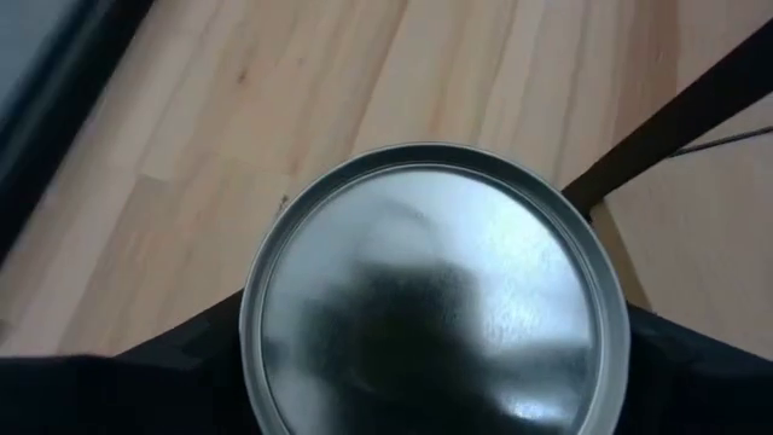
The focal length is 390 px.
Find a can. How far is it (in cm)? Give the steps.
Position in the image: (433, 322)
Endpoints: (245, 288), (620, 288)
Size in pixels = 620 - 245 = 375 px
Real size ≈ 6.8 cm
Distance from the camera = focal length × real size / size in pixels = 390 × 6.8 / 375 = 7.1 cm
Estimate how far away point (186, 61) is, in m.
0.201
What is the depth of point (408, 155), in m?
0.080
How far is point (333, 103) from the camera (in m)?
0.194
